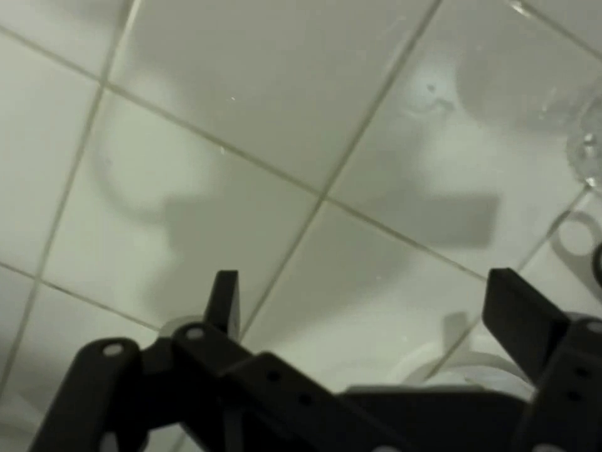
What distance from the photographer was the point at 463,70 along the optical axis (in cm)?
20.6

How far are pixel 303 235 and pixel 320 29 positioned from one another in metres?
0.10

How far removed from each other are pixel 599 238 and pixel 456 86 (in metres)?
0.11

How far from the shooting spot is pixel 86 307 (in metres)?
0.25

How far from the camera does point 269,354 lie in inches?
3.93

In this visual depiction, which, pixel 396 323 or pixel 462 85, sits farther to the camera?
pixel 396 323

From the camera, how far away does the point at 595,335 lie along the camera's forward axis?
115 mm

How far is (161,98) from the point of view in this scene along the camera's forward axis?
204 mm

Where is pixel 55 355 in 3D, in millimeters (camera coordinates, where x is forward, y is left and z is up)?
(261, 143, -75)

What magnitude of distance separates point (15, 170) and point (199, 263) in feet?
0.32

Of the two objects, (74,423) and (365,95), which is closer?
(74,423)

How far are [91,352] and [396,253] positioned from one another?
0.558ft

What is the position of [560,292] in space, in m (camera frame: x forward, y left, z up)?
(0.256, -0.140, -0.036)

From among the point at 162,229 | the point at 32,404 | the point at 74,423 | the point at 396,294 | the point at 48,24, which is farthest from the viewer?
the point at 32,404

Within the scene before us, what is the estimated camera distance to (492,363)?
273 mm

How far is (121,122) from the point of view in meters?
0.21

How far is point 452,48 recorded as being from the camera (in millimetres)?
202

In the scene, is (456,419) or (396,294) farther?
(396,294)

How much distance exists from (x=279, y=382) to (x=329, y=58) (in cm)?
15.3

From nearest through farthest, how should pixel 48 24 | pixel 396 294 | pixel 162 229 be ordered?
pixel 48 24 → pixel 162 229 → pixel 396 294

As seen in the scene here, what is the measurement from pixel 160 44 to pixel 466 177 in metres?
0.15

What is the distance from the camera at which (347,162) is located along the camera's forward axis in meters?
0.22

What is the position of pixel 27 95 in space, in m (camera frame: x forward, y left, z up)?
(0.201, 0.122, 0.058)
